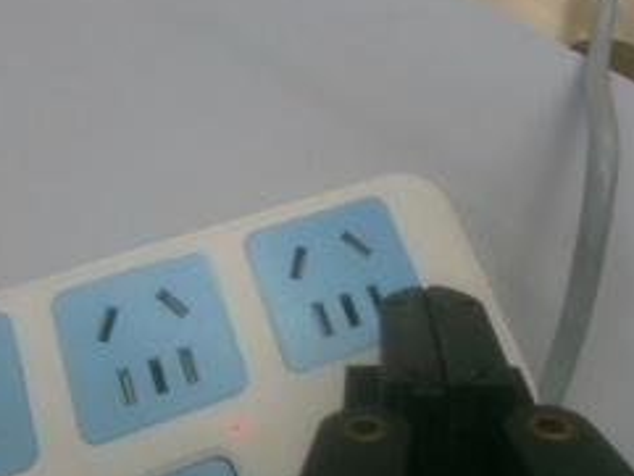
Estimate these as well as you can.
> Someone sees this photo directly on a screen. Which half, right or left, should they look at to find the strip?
left
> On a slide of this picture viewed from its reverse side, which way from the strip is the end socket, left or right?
left
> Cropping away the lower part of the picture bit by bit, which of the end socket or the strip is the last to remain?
the end socket
